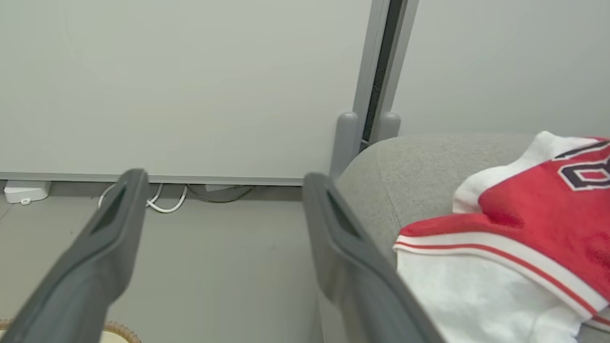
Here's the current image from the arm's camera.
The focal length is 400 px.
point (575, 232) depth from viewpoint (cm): 26.3
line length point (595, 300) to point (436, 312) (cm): 8.5
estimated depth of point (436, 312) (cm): 27.6
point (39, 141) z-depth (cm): 72.8
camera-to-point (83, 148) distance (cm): 75.0
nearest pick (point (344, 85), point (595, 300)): point (595, 300)
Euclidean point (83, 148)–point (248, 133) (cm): 34.8
